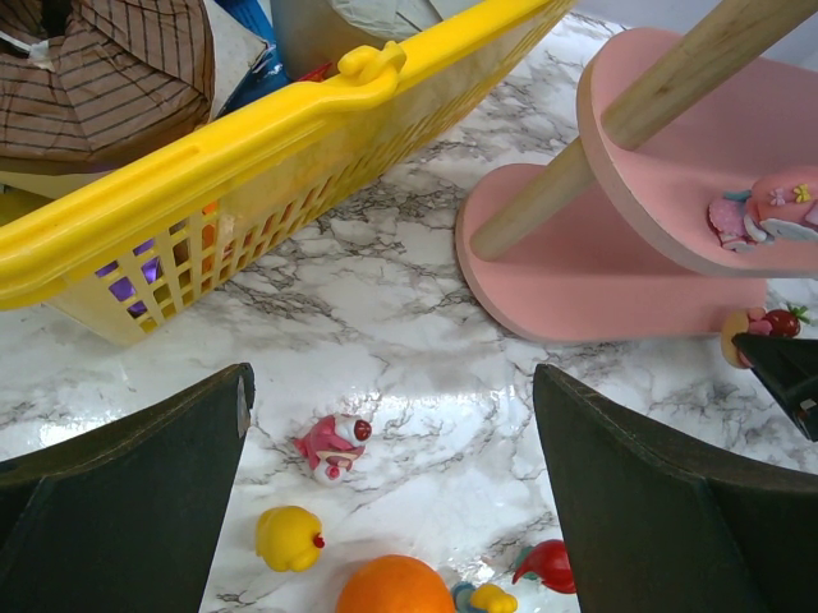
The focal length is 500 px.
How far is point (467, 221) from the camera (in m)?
0.441
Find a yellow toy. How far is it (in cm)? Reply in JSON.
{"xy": [288, 530], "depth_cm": 29.6}
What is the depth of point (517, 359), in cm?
45.2
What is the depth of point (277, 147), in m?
0.163
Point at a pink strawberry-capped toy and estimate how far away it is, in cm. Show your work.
Position in the image: (330, 446)
Endpoints: (317, 421), (352, 462)
Apparent span = √((352 − 317)² + (462 − 421)²) = 54 px
Actual span ≈ 3.5 cm
Distance = focal length × actual span / apparent span = 500 × 3.5 / 54 = 32.4 cm
